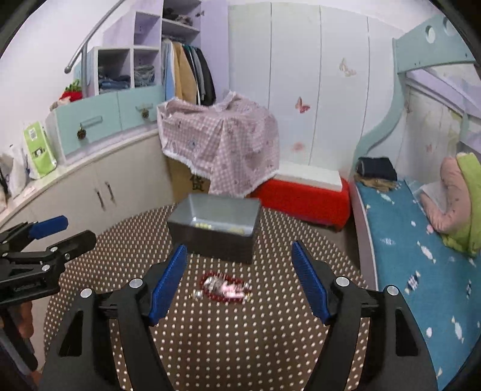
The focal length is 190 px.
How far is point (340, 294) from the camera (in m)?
0.063
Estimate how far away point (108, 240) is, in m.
0.330
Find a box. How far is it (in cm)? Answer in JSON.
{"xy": [216, 237], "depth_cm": 27.5}
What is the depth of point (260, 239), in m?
0.345
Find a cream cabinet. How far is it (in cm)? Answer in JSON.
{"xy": [99, 186], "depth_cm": 72.6}
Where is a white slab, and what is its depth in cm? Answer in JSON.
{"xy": [310, 176], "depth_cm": 132.4}
